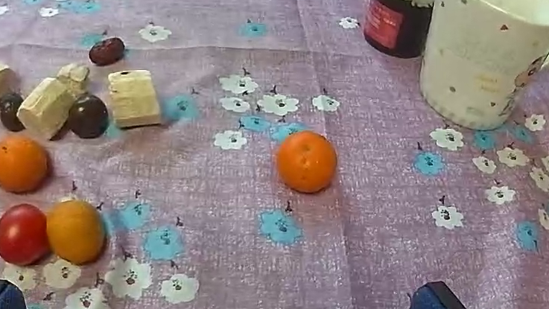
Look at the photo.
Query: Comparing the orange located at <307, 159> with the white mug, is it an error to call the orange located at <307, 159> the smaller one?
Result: No.
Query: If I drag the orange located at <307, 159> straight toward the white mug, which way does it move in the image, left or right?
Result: Right.
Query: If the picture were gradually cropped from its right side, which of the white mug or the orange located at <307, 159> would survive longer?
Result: The orange.
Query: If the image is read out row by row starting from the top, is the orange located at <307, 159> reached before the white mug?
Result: No.
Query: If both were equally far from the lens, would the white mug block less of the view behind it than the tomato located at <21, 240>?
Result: No.
